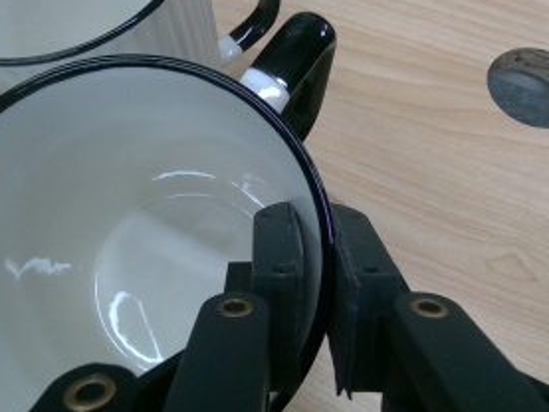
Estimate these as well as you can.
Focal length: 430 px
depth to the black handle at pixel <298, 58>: 12.8 centimetres
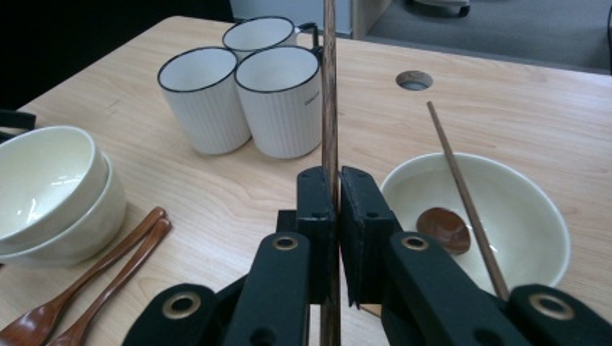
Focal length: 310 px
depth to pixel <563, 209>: 28.2 centimetres
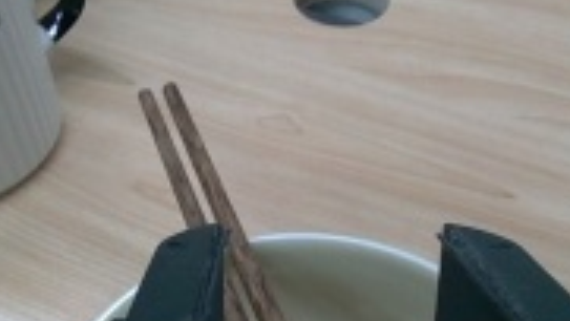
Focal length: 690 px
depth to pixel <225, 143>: 29.6 centimetres
